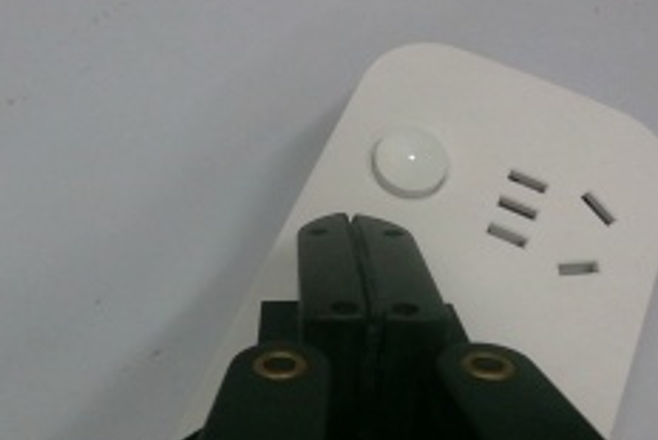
Do you know how wide the round button is? Use cm.
Answer: 1.5
Work out how far the round button is from the camera's viewpoint. Use cm.
Answer: 12.2
